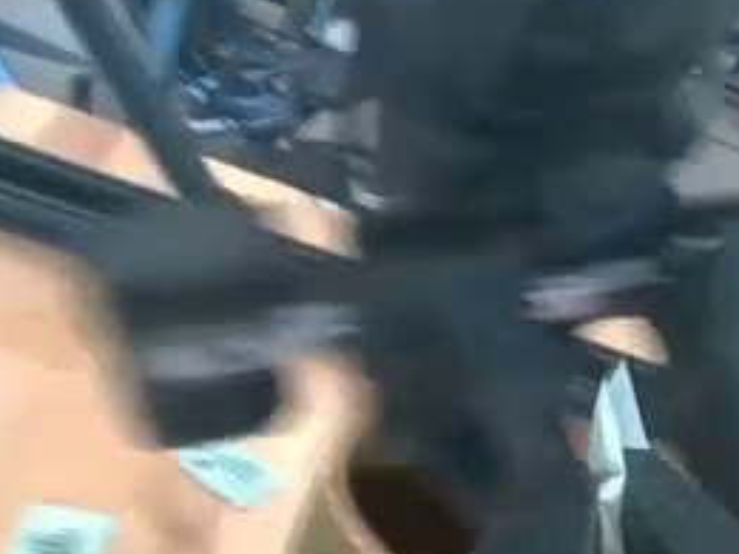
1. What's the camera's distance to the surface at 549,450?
0.161 meters
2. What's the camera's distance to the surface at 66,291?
0.548 meters
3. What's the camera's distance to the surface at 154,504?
0.431 meters
